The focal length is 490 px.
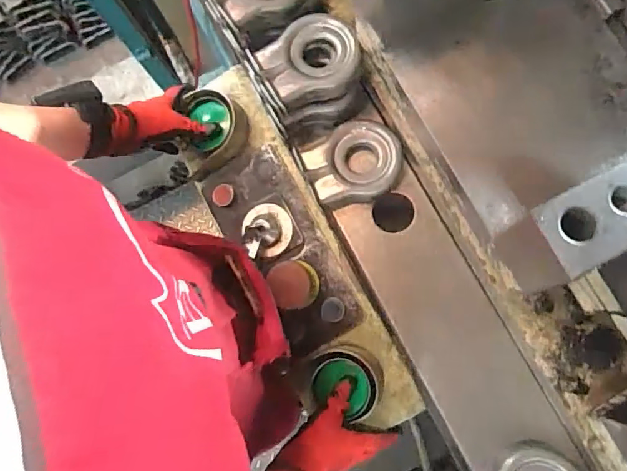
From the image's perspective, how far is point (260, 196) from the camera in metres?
0.62

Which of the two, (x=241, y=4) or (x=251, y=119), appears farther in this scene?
(x=251, y=119)

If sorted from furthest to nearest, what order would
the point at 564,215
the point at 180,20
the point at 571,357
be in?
the point at 180,20 → the point at 571,357 → the point at 564,215

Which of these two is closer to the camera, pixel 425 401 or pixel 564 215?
pixel 564 215

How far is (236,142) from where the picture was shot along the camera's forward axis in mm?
633

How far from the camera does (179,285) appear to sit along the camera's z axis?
1.070ft

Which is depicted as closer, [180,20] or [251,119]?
[251,119]

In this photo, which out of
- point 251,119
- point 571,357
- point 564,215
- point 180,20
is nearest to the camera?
point 564,215

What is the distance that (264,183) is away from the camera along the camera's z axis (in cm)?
62.3

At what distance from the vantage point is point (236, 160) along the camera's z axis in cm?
63.2

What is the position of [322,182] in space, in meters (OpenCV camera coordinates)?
(0.011, -0.063, 0.576)

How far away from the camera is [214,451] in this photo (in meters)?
0.28

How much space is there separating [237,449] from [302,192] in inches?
14.40

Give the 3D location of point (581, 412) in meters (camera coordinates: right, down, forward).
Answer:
(0.278, 0.183, 0.484)

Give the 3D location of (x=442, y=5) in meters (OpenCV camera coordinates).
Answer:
(0.141, -0.251, 0.521)

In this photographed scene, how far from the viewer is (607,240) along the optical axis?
0.33 m

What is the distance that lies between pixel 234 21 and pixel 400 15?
187mm

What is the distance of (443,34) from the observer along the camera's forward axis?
1.699ft

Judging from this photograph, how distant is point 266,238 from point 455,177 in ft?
0.80

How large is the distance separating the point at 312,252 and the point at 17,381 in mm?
399

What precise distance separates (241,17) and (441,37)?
22.4 centimetres

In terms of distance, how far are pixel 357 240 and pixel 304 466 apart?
254mm

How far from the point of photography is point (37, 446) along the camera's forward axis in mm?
214
